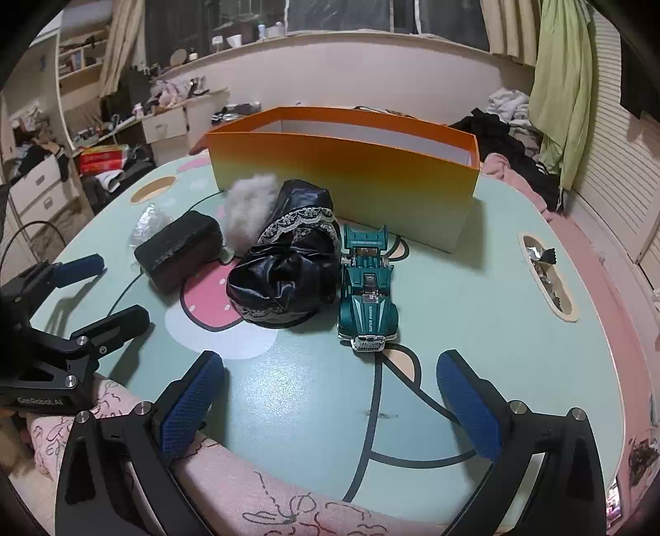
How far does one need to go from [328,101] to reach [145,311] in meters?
1.532

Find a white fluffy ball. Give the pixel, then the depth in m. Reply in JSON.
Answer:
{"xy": [247, 205], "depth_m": 0.142}

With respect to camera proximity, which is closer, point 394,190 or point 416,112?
point 394,190

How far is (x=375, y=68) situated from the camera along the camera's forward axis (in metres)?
1.001

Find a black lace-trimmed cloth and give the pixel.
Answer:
(289,267)

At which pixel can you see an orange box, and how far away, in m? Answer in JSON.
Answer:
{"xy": [343, 172], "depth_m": 0.160}

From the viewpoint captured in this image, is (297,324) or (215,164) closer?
(297,324)

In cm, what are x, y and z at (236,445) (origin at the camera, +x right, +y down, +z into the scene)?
(-3.8, 6.9, 8.5)

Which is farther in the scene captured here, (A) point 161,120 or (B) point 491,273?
(A) point 161,120

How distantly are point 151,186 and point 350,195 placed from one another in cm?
30.4

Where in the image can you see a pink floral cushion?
(247, 486)

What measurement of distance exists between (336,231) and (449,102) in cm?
146.7

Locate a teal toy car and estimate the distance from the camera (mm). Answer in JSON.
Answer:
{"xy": [366, 288], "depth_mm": 119}

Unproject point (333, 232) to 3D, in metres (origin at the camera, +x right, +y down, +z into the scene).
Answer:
(0.003, -0.025, 0.128)

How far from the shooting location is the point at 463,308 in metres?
0.134

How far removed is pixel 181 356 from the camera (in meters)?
0.114

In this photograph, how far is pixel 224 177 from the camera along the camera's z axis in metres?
0.220

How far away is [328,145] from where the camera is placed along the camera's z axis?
147 millimetres

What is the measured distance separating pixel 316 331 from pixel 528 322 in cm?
13.5

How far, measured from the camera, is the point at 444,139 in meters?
0.205

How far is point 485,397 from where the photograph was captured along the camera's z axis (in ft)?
0.211

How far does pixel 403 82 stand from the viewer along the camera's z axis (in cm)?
101.6
